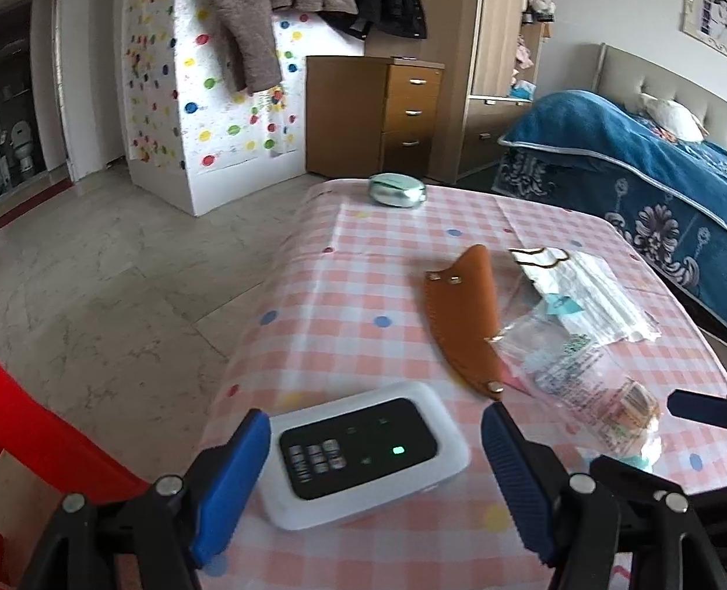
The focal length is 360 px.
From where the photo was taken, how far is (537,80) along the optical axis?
1.982 meters

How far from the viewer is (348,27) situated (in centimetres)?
132.9

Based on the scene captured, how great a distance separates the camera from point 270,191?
149.5cm

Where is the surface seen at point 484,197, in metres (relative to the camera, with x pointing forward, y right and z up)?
(0.448, 0.159, 0.133)

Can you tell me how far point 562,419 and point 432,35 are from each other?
5.493 feet

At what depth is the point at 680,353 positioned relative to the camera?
0.229m

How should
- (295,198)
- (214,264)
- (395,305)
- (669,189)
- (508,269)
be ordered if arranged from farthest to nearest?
(295,198) > (214,264) > (669,189) > (508,269) > (395,305)

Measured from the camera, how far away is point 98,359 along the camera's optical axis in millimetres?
719

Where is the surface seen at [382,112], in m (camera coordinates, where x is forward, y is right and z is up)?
(1.257, 0.069, 0.705)

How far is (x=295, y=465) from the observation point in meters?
0.139

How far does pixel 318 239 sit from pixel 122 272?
1027mm

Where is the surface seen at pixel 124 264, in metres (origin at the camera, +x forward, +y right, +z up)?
(1.043, -0.826, 0.122)

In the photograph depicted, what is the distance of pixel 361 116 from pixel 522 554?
1472 millimetres

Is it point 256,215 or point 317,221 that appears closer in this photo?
point 317,221

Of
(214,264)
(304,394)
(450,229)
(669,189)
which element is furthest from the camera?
(214,264)

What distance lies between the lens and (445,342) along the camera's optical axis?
8.83 inches

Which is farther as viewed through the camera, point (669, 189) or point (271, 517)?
point (669, 189)

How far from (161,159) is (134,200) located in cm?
36.5

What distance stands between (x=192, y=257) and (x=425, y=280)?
101.2 cm

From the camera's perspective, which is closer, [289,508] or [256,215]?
[289,508]

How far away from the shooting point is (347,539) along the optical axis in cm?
12.7

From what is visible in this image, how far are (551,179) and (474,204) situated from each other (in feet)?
0.935

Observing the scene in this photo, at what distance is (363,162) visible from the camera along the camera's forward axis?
1431 millimetres
